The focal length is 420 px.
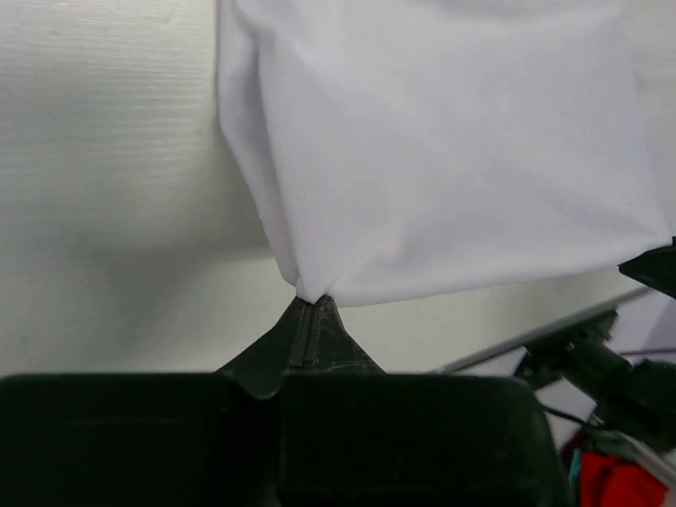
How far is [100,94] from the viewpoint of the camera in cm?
16.1

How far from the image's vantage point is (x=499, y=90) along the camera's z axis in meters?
0.22

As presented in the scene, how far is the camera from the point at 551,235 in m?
0.21

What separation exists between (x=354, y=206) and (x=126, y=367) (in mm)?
153

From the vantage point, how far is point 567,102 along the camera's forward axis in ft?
0.77

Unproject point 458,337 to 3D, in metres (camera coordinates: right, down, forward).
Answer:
(0.123, 0.076, 0.395)

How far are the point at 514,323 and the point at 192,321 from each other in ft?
1.14

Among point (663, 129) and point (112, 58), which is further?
point (663, 129)

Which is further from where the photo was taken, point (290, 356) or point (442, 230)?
point (442, 230)

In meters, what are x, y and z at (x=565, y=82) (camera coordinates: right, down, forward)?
(0.136, -0.101, 0.237)

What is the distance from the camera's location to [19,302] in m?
0.18

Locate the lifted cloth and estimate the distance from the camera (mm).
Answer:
(444, 148), 209 mm

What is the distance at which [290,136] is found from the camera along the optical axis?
0.587 feet

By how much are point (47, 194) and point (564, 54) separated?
0.28 metres

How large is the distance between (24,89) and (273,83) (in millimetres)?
92

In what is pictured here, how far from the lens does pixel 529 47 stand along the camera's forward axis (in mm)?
231

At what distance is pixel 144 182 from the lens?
0.18 m

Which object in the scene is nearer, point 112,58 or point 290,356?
point 290,356
